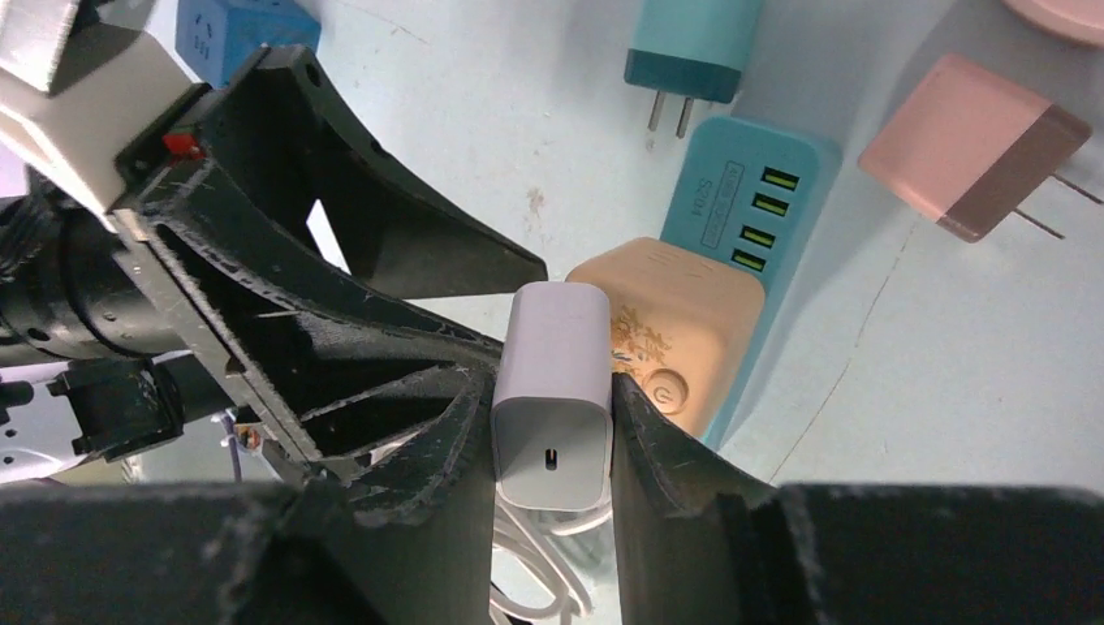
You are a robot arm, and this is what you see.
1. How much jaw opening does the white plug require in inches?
roughly 1.0 inches
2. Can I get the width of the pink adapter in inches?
Just about 1.7 inches.
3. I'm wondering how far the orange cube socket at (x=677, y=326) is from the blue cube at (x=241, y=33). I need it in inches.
~12.8 inches
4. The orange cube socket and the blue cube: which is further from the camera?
The blue cube is deeper.
